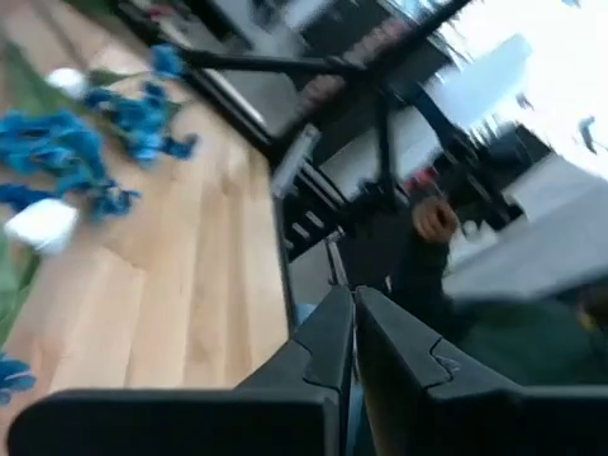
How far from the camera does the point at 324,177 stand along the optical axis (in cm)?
89.0

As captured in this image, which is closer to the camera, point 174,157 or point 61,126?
point 61,126

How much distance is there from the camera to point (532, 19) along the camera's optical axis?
2425 mm

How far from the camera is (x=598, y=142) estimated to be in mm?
2302

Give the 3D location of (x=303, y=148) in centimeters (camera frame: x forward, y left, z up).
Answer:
(73.4, 0.0, 14.1)

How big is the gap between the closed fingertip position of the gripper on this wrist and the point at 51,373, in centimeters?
21.5

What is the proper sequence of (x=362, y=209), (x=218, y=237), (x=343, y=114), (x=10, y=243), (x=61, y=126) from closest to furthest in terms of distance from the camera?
(x=10, y=243) → (x=61, y=126) → (x=218, y=237) → (x=343, y=114) → (x=362, y=209)

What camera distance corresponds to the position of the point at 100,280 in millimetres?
304

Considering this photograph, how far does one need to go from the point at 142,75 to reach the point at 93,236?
0.31 m

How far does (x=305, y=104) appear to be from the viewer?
0.74m

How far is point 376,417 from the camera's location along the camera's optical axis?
81 millimetres

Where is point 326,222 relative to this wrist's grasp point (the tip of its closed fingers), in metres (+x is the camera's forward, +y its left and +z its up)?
(0.793, -0.036, 0.033)

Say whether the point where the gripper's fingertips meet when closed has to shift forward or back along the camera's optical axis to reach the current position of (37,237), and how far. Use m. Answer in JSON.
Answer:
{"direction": "forward", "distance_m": 0.150}

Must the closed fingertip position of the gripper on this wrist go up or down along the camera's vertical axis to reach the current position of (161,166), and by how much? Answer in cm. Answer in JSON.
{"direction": "up", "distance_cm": 8.8}

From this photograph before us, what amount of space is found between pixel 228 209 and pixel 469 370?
1.580ft

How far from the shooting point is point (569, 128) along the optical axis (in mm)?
2343

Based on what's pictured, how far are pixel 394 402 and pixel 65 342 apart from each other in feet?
0.82

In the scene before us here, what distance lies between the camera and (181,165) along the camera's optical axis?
0.50 m

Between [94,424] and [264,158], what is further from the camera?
[264,158]

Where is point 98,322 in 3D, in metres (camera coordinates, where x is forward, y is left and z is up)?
(0.282, 0.140, -0.064)

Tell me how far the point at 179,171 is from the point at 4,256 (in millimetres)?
252

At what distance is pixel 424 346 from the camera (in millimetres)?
70

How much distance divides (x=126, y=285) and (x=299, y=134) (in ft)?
1.65

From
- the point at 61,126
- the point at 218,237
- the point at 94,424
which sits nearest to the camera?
the point at 94,424

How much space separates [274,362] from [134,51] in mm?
614

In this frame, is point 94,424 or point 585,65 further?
point 585,65

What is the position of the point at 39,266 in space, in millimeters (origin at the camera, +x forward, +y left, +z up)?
(270, 172, -25)
